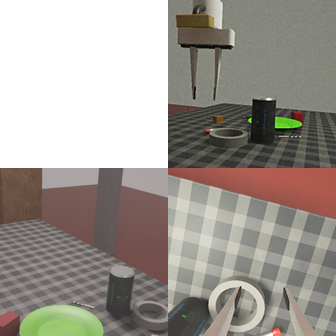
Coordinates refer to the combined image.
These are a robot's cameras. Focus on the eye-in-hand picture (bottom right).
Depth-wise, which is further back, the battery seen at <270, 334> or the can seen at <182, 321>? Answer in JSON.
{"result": "battery"}
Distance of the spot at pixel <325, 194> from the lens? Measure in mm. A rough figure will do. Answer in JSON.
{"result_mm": 890}
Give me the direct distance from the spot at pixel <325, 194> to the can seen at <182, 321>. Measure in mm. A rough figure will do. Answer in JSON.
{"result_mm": 998}
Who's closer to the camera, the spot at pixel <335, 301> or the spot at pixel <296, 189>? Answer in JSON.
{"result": "spot at pixel <335, 301>"}
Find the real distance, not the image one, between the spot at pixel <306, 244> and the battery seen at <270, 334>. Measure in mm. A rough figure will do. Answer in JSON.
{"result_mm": 187}
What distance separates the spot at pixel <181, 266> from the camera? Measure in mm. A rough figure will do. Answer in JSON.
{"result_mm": 281}
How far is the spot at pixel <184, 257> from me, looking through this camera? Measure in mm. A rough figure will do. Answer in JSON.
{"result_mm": 277}
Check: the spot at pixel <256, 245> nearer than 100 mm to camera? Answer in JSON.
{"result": false}
